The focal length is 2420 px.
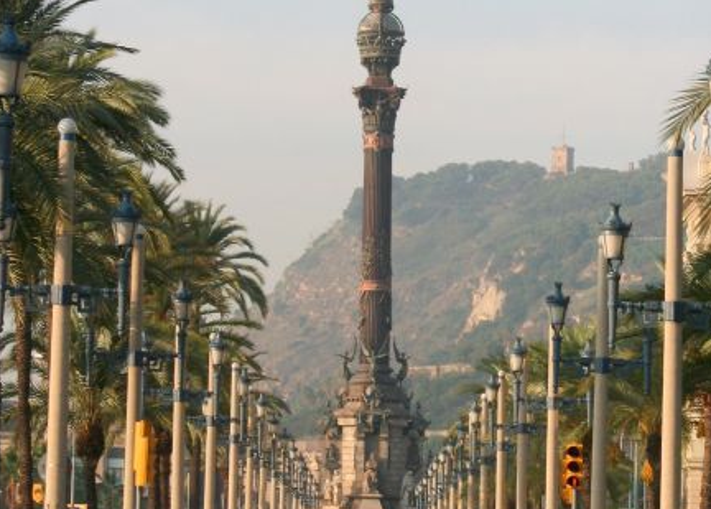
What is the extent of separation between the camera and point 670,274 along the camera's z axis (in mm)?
40161

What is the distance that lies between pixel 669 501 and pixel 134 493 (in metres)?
12.9

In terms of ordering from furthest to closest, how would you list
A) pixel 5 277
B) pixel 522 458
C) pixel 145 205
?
pixel 522 458, pixel 145 205, pixel 5 277

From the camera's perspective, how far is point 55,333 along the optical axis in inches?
1567

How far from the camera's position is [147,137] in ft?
193

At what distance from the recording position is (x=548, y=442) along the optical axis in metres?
64.0

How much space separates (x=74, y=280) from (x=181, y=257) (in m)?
23.5

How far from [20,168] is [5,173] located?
9.40m

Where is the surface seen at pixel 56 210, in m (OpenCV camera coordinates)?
(-4.65, -0.69, 37.83)

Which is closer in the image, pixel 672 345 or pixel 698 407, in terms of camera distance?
pixel 672 345

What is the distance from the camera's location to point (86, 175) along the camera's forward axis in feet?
175

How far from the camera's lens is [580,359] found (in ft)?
169

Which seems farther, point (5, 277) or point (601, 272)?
point (601, 272)

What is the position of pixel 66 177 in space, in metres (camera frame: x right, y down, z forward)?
(-4.66, -1.25, 39.22)

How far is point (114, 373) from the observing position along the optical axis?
7271 cm

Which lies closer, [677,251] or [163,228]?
[677,251]

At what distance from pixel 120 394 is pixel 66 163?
3995 cm

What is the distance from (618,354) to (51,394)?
37731 millimetres

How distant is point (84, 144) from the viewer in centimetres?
5045

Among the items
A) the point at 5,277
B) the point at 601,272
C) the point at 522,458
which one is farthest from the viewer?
the point at 522,458

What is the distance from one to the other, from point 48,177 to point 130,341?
12.7 m

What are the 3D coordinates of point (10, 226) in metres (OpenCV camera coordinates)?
(-4.44, -0.36, 31.29)

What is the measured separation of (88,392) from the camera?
7359 centimetres
